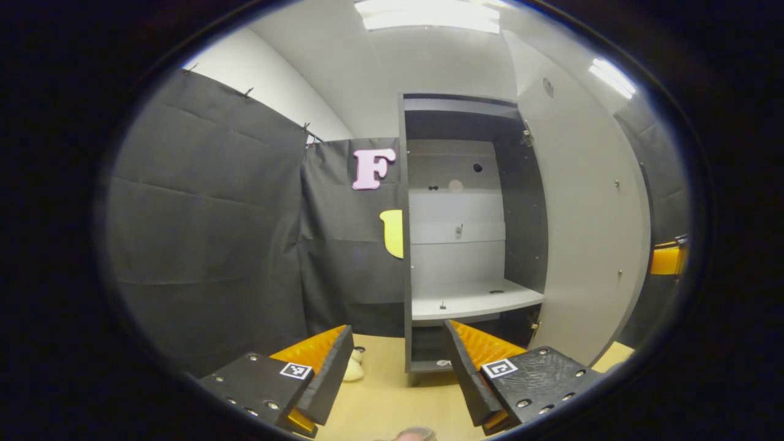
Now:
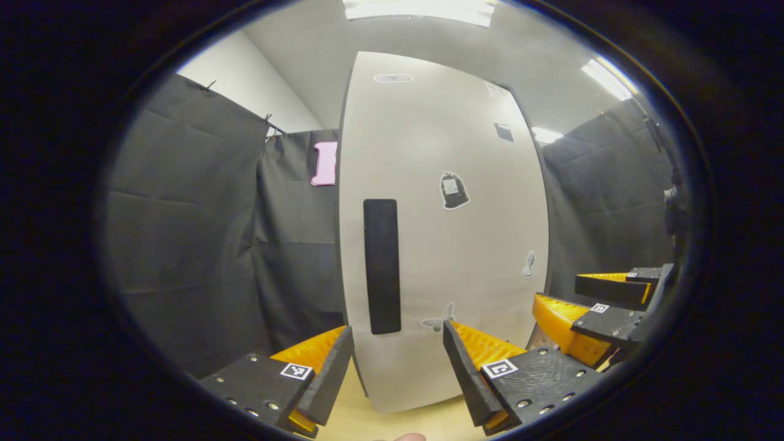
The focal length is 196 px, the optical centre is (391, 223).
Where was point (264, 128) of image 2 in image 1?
[303, 135]
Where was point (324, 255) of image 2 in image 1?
[365, 252]
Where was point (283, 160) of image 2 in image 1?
[324, 166]
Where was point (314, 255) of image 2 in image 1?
[355, 252]
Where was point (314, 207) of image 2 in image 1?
[356, 209]
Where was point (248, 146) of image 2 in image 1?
[291, 151]
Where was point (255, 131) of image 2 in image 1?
[296, 138]
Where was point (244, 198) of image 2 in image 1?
[290, 199]
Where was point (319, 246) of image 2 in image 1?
[361, 244]
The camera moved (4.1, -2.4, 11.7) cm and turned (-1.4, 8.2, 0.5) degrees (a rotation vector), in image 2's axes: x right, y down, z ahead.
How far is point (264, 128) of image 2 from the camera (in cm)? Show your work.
Match in image 1: (303, 135)
Lens distortion: too large to triangulate
Depth: about 94.8 cm
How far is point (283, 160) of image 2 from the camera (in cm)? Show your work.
Match in image 1: (324, 166)
Lens distortion: too large to triangulate
Depth: about 98.2 cm
